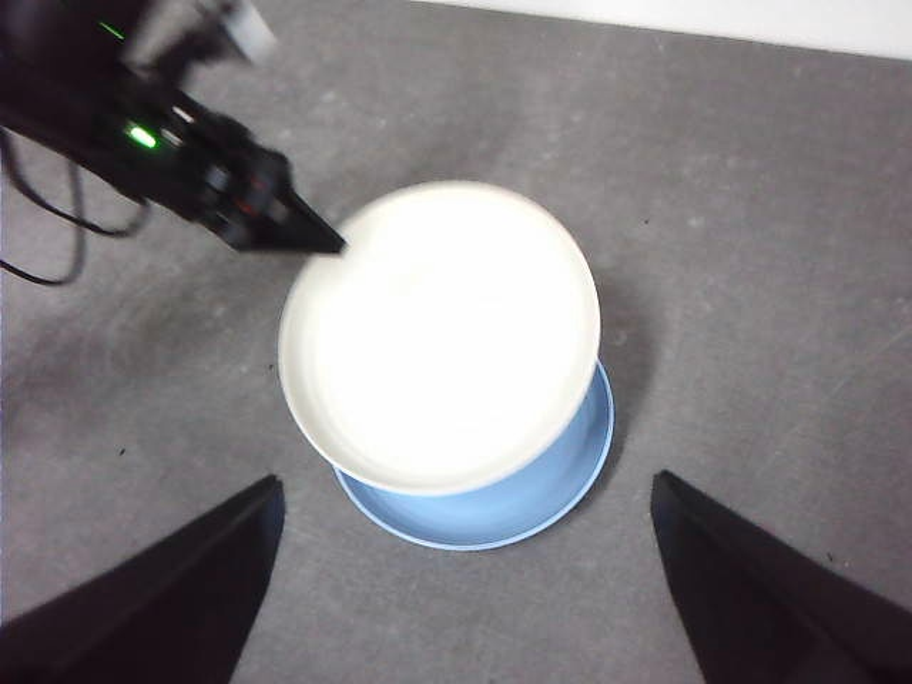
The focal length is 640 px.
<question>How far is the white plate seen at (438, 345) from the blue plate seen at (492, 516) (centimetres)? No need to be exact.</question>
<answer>12 cm.</answer>
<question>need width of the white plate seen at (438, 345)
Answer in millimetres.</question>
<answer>193 mm.</answer>
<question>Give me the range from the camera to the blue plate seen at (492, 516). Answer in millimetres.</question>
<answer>420 mm.</answer>
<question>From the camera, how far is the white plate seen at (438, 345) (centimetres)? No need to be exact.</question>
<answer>39 cm.</answer>
